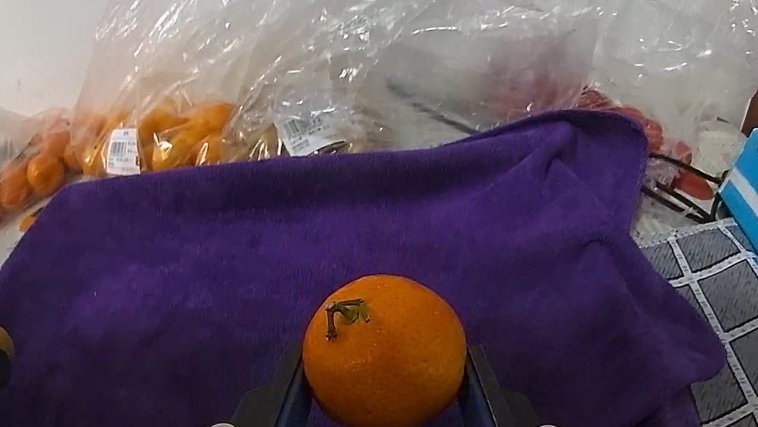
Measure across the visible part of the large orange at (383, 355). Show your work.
Real size ≈ 4.0 cm
Edges: (327, 412), (441, 298)
Apparent size = sqrt((441 - 327)^2 + (412 - 298)^2) = 161 px
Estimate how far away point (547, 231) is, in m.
0.175
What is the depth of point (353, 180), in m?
0.223
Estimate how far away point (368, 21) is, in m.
0.214
